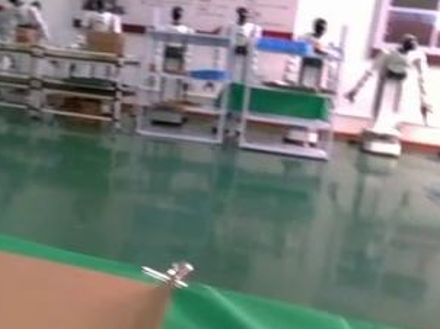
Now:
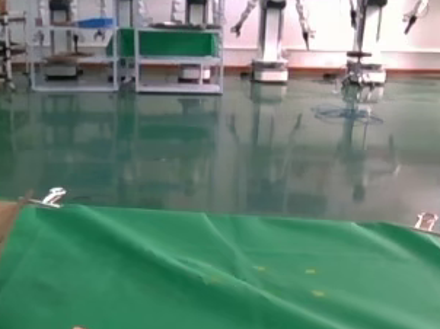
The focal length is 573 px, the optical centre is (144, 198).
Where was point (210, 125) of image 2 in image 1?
[311, 190]
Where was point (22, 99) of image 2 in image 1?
[125, 140]
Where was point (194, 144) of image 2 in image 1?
[291, 207]
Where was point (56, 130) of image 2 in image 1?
[153, 174]
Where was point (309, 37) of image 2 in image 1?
[428, 111]
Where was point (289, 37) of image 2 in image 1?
[405, 109]
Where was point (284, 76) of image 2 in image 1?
[396, 149]
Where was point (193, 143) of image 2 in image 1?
[289, 205]
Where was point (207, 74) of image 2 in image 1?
[314, 138]
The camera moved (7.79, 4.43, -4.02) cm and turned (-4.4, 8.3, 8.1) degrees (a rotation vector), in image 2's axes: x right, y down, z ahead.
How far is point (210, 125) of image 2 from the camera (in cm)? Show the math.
In image 1: (311, 190)
Lens distortion: small
Without the rotation = (311, 190) rotated by (4.4, -8.3, -8.1) degrees = (219, 130)
Disparity in x = 219 - 210 = 9 px, too small to triangulate
Depth by eye ~ 417.3 cm
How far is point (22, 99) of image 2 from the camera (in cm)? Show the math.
In image 1: (125, 140)
Lens distortion: small
Without the rotation = (125, 140) rotated by (4.4, -8.3, -8.1) degrees = (29, 103)
Disparity in x = 29 - 22 = 7 px, too small to triangulate
Depth by eye ~ 502.9 cm
